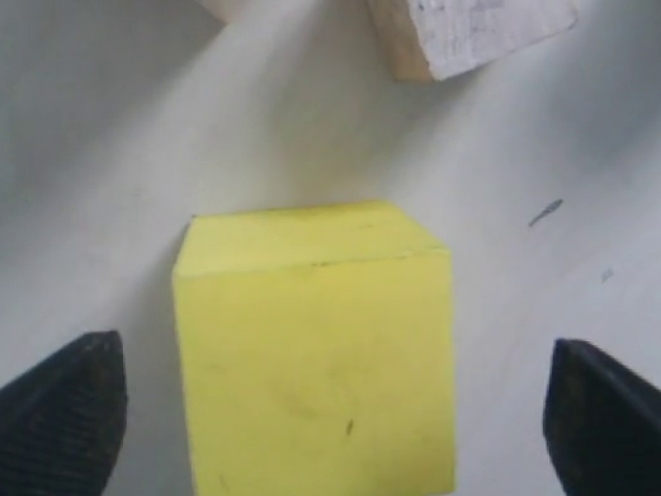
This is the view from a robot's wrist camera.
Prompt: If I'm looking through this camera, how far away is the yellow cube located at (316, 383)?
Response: 13.4 cm

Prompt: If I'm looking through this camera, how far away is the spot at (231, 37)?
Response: 17.2 cm

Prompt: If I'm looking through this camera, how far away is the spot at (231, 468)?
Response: 13.6 cm

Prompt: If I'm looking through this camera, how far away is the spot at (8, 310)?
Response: 18.3 cm

